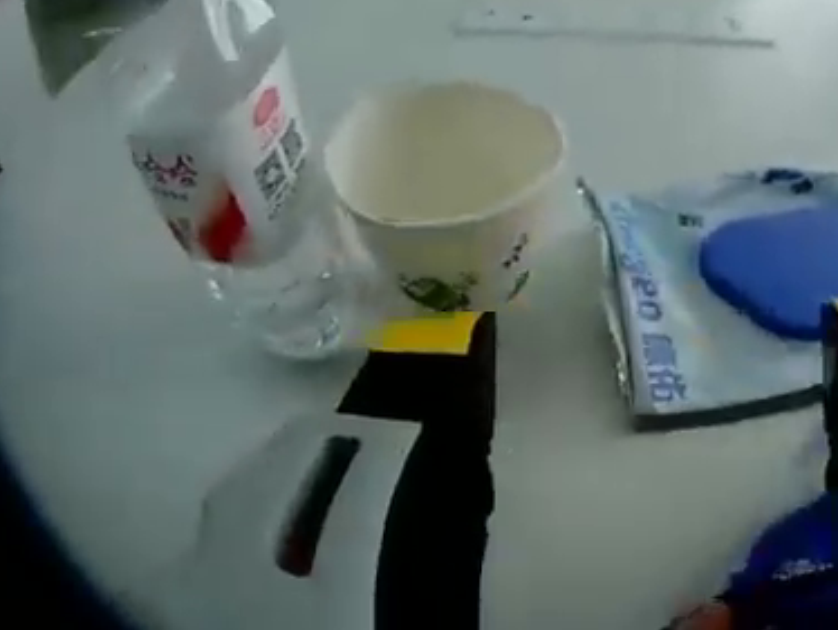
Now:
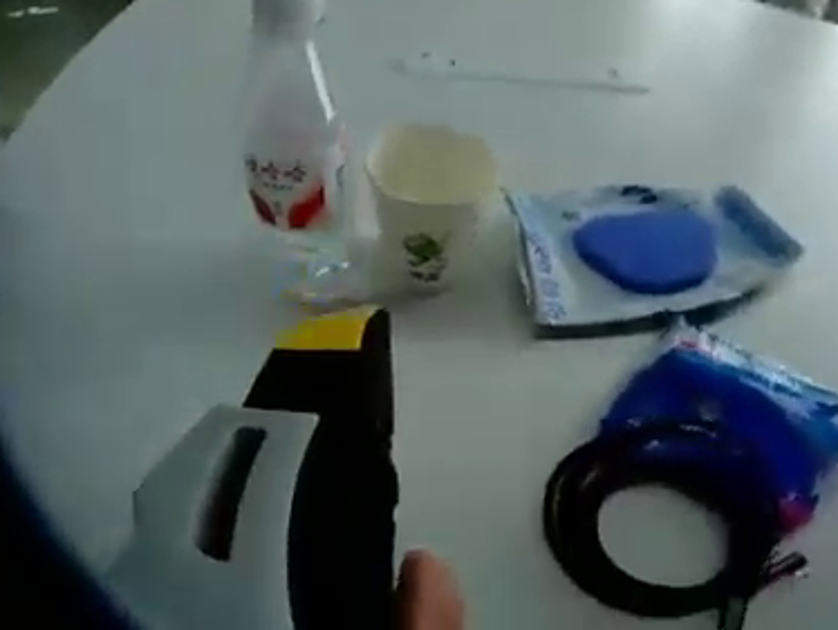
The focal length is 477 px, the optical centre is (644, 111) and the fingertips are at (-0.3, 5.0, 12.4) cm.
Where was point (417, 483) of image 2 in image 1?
out of view
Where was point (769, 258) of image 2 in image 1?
out of view
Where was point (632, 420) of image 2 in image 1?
[780, 573]
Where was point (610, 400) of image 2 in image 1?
[749, 540]
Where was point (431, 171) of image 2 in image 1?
[448, 164]
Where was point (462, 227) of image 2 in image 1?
[498, 259]
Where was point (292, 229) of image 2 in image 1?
[217, 263]
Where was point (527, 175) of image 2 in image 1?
[624, 164]
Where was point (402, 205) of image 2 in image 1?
[385, 228]
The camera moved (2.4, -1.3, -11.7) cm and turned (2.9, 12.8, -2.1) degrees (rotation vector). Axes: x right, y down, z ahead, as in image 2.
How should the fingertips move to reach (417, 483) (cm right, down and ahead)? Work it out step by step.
Same point in image 1: out of view, so can't triangulate
Depth ≈ 14.9 cm
Right of the camera ≈ -10.4 cm
Down from the camera ≈ 17.0 cm
From the fingertips = (right, down, depth) − fingertips = (-10.4, 17.0, 14.9) − (-0.3, 5.0, 12.4) = (-10.1, 12.0, 2.5) cm
Between the fingers? no
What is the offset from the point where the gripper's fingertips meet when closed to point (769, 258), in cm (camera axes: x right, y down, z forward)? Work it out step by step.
Same point in image 1: out of view, so can't triangulate
Depth ≈ 34.8 cm
Right of the camera ≈ 9.7 cm
Down from the camera ≈ 11.4 cm
From the fingertips = (right, down, depth) − fingertips = (9.7, 11.4, 34.8) − (-0.3, 5.0, 12.4) = (10.0, 6.4, 22.4) cm
Between the fingers? no
